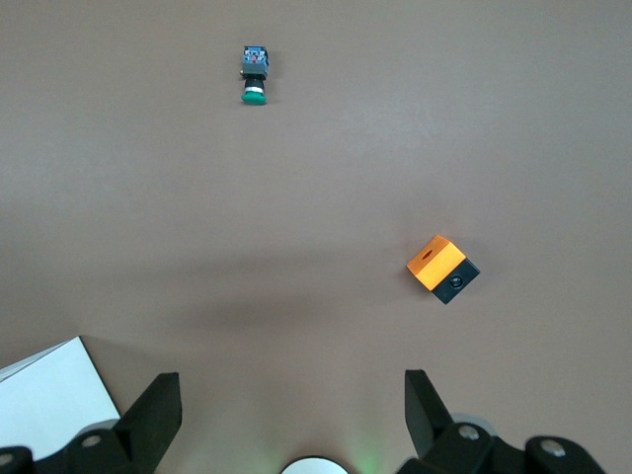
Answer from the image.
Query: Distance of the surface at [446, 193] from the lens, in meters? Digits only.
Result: 0.618
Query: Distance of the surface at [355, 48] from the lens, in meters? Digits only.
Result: 0.589
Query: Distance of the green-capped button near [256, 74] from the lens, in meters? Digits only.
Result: 0.577
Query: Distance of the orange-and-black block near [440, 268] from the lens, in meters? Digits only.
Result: 0.561
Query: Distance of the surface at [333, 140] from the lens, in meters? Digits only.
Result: 0.612
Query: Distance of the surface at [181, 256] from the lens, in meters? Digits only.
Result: 0.653
